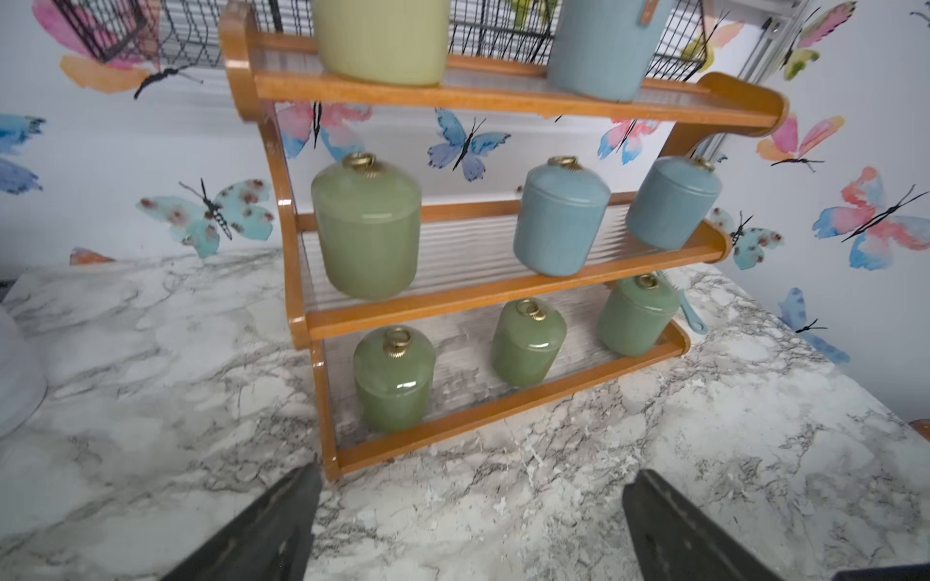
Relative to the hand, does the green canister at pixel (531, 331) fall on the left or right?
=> Right
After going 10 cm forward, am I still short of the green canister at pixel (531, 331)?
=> Yes
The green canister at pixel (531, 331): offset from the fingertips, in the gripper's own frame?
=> Right by 6.5 cm / down by 9.8 cm / forward by 22.7 cm
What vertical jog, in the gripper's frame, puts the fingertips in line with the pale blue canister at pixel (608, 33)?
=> Up by 14.0 cm
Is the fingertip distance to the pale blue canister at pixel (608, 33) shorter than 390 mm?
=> Yes
